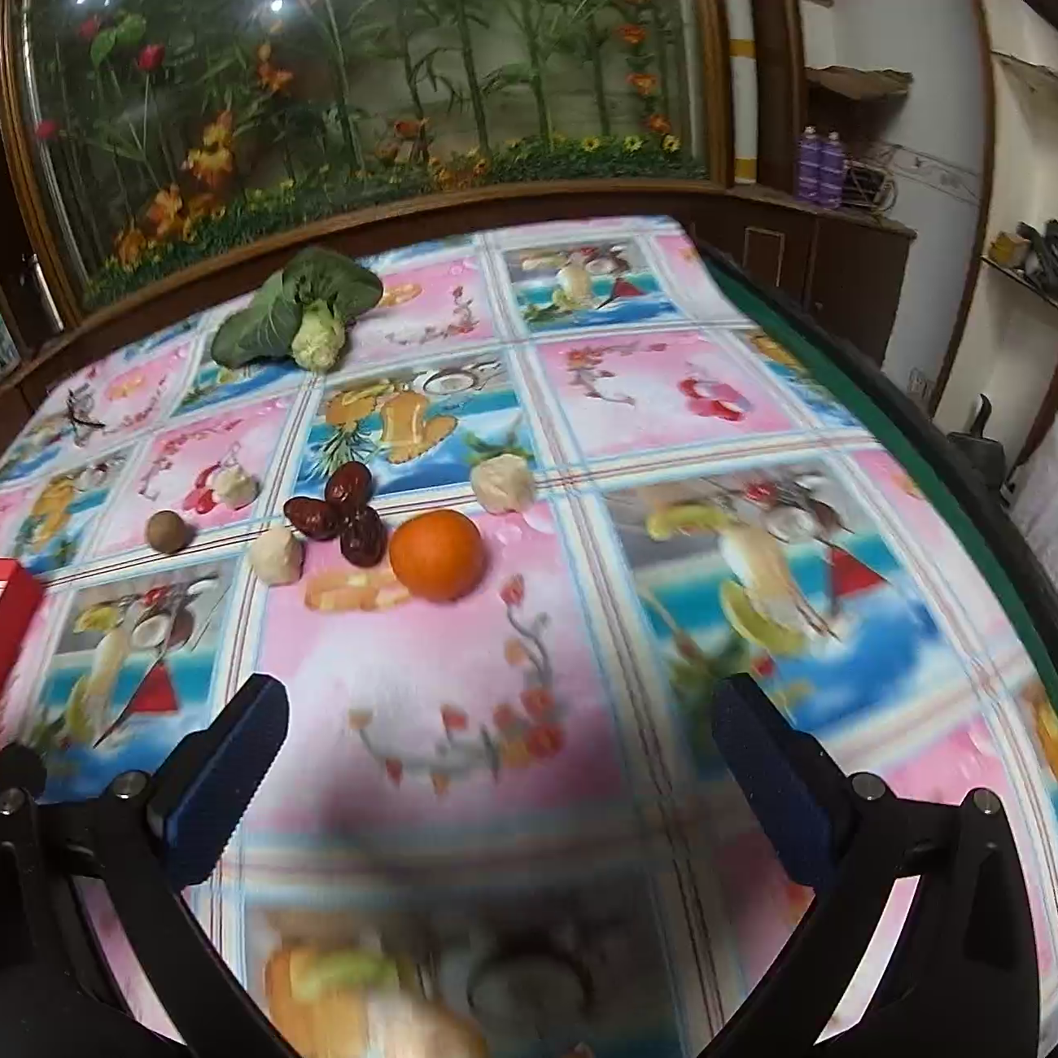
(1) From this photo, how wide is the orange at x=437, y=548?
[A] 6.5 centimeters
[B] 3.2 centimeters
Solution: B
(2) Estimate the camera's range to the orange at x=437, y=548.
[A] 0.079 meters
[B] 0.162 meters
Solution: B
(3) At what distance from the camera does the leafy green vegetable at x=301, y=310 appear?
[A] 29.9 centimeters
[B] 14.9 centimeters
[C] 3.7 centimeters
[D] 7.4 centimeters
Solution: A
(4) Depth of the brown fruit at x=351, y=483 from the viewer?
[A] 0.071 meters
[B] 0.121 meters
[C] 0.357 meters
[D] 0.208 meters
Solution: D
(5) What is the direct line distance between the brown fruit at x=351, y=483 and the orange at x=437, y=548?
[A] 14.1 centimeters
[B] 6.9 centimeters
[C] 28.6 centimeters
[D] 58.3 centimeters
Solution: B
